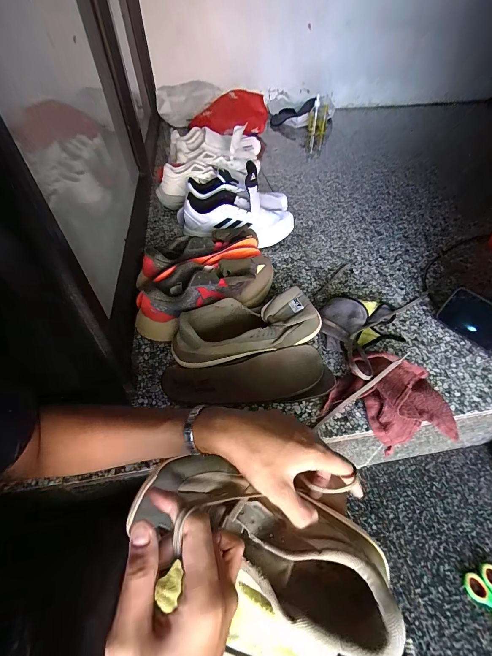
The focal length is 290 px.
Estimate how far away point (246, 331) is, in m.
0.493
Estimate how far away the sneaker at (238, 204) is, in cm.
76.9
